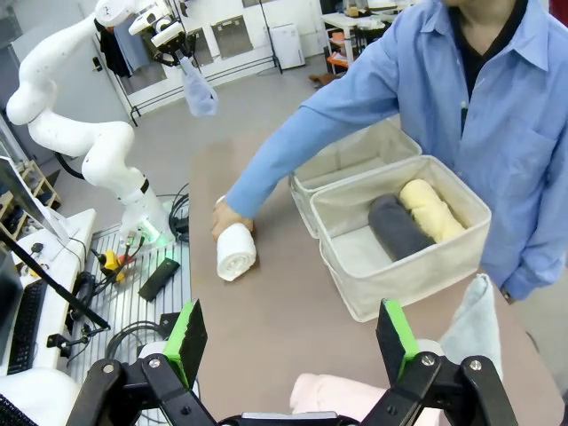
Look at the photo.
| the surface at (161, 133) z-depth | 344.8 centimetres |
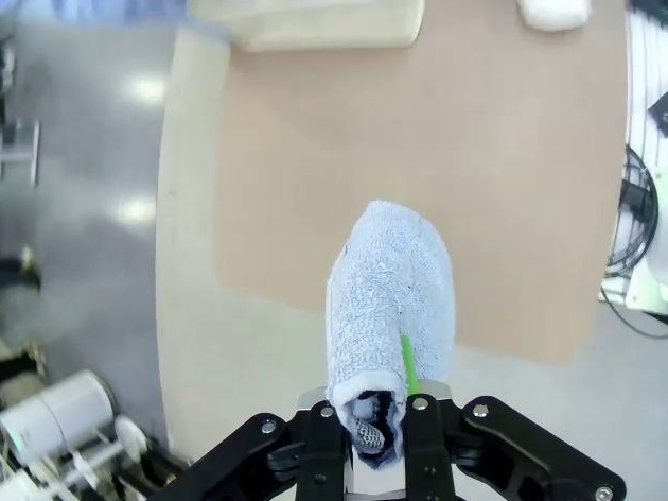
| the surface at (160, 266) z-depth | 185.9 centimetres |
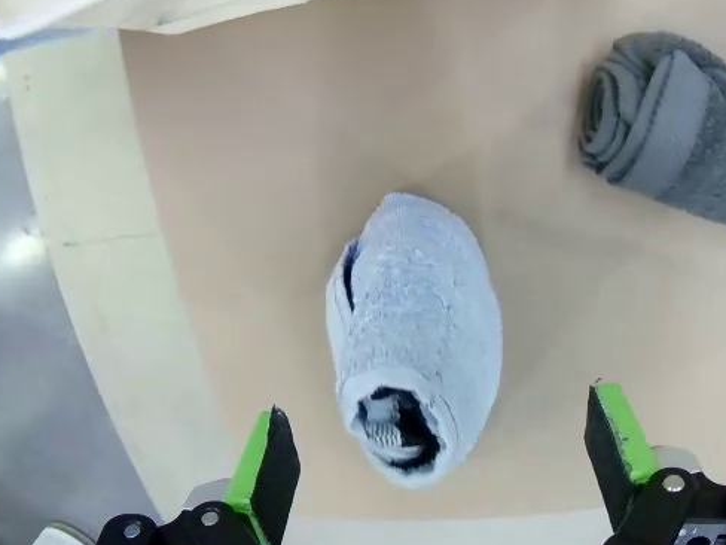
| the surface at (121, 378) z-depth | 160.3 centimetres |
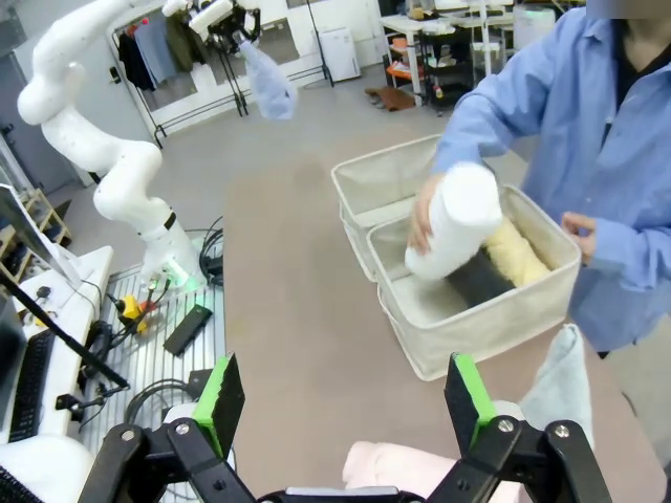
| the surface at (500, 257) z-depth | 59.3 centimetres |
